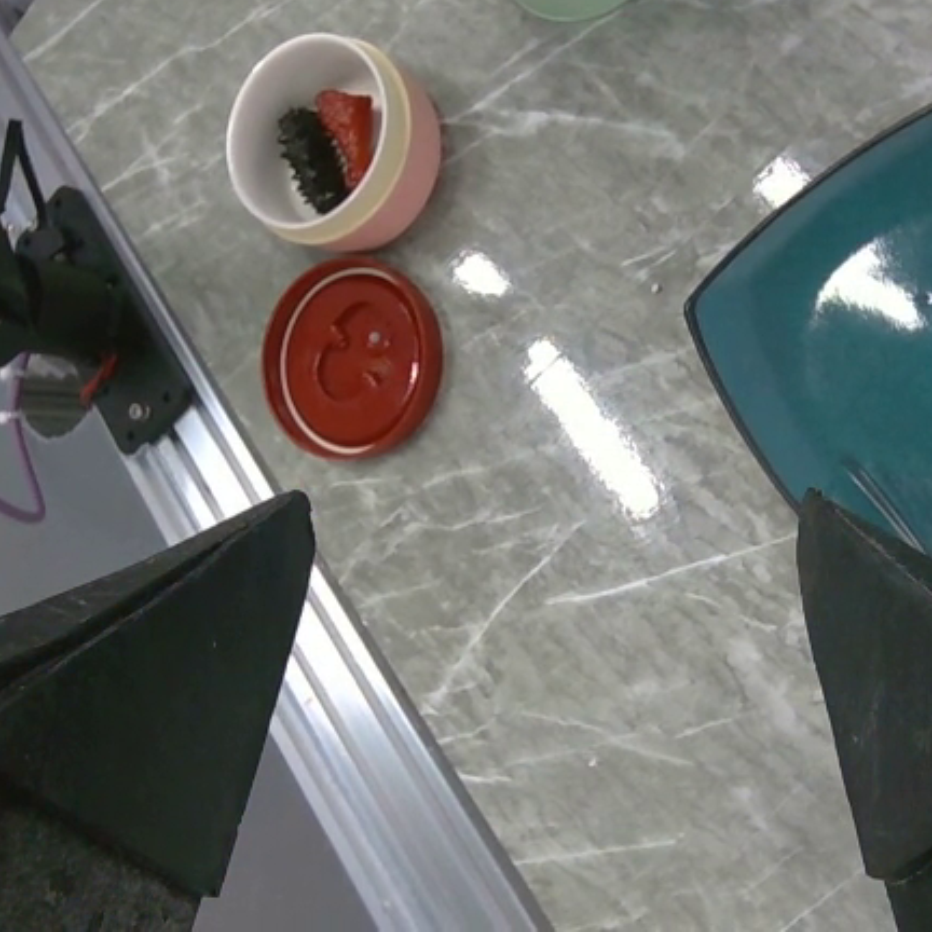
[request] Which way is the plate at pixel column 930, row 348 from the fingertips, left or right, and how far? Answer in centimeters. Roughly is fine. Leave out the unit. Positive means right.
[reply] +16
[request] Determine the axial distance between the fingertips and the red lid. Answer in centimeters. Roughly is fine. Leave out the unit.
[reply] 27
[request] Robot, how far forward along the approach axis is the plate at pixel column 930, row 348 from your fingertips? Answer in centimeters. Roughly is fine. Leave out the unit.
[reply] 18
